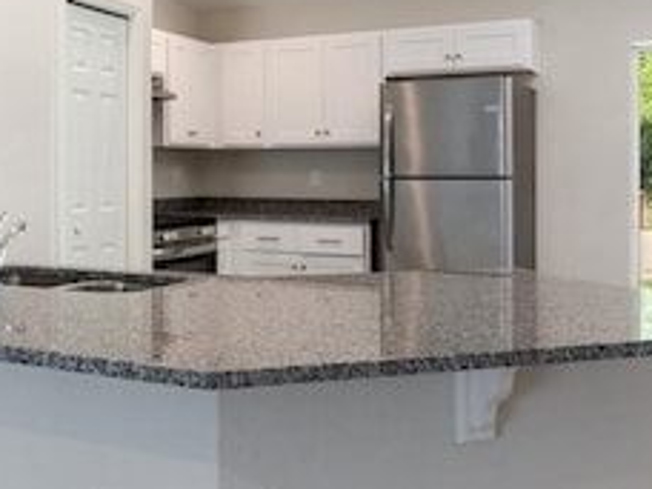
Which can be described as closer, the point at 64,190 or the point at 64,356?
the point at 64,356

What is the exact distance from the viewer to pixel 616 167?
5479 millimetres

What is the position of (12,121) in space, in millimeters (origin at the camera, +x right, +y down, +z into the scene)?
(-1361, -533, 3902)

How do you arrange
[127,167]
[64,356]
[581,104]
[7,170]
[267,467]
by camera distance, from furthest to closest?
[581,104]
[127,167]
[7,170]
[267,467]
[64,356]

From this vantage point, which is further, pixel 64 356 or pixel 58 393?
pixel 58 393

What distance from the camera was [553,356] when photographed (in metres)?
1.58

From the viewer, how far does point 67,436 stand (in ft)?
5.99

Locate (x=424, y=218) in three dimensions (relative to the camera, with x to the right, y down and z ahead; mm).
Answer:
(528, -149, 5297)

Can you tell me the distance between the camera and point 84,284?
251 centimetres

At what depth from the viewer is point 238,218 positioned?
5.91 meters

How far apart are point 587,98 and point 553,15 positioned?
519 mm

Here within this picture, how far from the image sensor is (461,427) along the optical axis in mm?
1870

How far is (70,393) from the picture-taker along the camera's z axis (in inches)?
71.3

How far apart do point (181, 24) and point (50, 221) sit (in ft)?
8.49

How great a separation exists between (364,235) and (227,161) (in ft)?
4.29

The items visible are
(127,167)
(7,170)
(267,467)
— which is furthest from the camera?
(127,167)

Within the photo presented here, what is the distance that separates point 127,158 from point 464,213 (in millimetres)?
1881

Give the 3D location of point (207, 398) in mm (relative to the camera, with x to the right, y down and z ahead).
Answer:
(-215, 273, 1657)

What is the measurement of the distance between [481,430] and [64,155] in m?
2.79

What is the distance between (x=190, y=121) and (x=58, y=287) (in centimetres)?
354

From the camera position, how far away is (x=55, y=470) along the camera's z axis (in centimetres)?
185

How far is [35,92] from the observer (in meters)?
3.95

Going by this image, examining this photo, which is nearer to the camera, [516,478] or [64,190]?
[516,478]
